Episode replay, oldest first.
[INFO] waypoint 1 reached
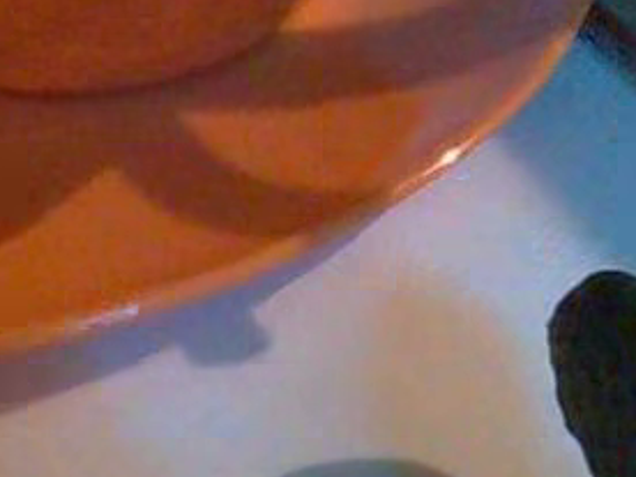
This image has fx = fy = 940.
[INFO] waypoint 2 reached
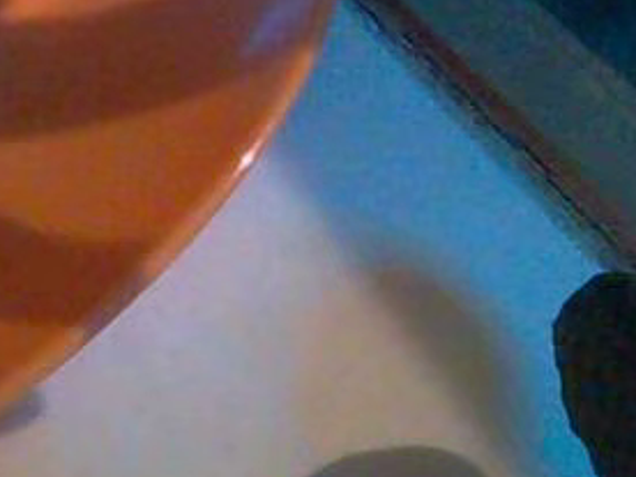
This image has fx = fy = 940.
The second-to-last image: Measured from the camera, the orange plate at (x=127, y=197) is 5.8 inches away.
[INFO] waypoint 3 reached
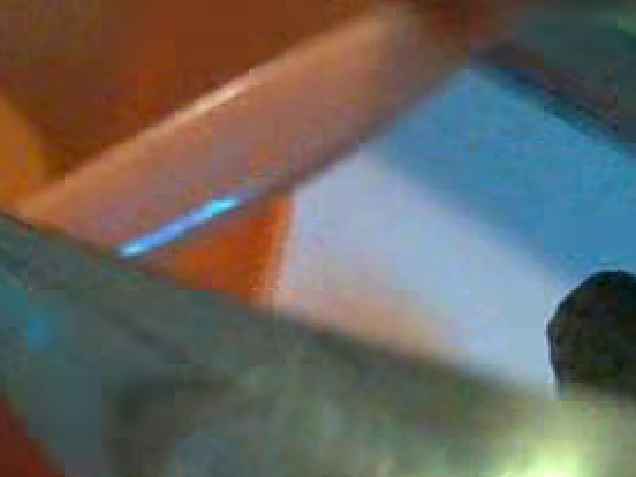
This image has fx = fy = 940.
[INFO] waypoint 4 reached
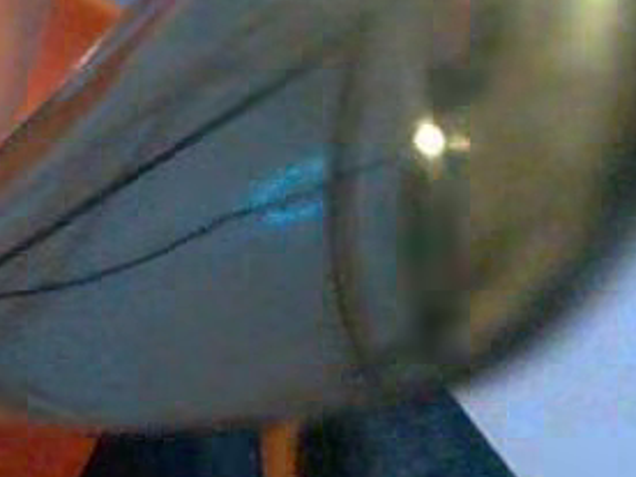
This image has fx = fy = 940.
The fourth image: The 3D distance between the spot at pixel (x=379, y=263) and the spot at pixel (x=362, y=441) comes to 0.6 inches.
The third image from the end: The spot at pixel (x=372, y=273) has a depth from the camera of 5.1 inches.
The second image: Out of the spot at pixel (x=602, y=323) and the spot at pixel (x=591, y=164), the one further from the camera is the spot at pixel (x=591, y=164).
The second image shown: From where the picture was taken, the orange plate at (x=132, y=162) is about 5.0 inches away.
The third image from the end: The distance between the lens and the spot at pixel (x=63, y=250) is 4.6 inches.
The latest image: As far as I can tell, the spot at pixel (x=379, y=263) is 3.2 inches from the camera.
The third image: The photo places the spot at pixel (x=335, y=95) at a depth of 2.4 inches.
